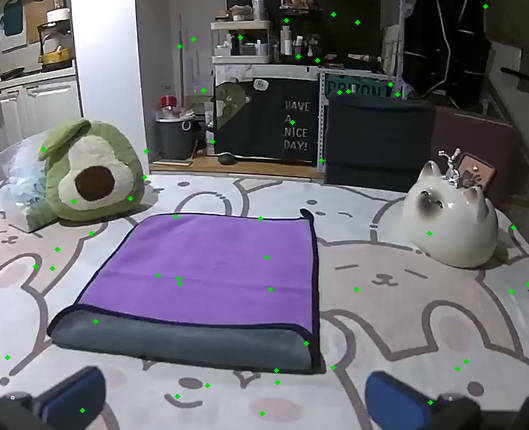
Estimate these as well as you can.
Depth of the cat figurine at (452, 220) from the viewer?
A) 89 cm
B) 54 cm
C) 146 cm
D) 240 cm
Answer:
B
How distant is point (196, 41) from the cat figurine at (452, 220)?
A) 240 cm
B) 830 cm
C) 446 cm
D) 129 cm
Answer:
A
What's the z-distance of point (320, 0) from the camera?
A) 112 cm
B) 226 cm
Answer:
B
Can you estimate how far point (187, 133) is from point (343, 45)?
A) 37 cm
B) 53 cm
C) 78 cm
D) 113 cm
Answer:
D
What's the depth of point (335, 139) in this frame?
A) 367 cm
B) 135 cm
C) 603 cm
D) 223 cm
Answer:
B
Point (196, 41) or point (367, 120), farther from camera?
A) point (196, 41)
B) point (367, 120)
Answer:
A
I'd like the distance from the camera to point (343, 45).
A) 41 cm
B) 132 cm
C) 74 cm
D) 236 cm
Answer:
D
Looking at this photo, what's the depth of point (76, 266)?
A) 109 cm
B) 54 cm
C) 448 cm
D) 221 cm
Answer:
B
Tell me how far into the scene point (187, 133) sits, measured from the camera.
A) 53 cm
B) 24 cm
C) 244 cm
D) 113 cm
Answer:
C
